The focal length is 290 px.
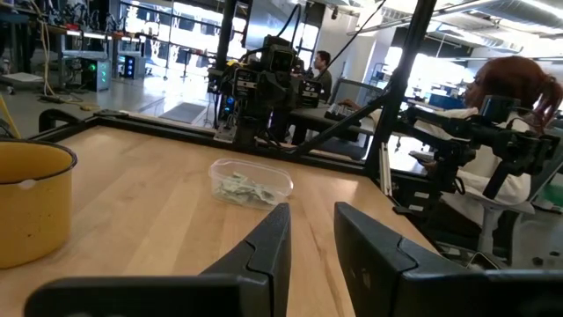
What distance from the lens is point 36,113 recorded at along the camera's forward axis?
291.2 cm

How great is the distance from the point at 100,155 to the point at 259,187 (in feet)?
1.039

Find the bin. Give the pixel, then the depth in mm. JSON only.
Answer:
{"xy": [279, 180], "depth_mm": 542}

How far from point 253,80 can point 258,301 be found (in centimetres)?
55.2

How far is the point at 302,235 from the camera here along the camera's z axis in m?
0.439

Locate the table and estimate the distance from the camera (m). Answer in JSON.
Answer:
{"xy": [343, 211], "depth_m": 0.096}

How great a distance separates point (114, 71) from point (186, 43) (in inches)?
49.59

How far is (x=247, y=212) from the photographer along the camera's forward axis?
46.8cm

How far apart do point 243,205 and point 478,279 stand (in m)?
0.463

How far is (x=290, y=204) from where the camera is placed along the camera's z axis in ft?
1.743

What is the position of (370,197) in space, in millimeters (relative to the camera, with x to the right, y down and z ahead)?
(200, 82, 653)

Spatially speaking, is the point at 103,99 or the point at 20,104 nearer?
the point at 20,104

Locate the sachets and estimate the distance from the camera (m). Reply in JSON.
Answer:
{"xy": [239, 186], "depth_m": 0.479}

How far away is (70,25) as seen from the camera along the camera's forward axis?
3660 millimetres

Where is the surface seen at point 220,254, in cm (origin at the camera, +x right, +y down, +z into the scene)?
(-7.9, 11.6, 35.5)

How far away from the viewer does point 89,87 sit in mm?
3995

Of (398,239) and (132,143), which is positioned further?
(132,143)

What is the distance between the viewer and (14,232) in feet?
0.849

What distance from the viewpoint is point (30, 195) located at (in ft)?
0.836

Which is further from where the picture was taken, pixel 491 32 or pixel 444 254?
pixel 491 32
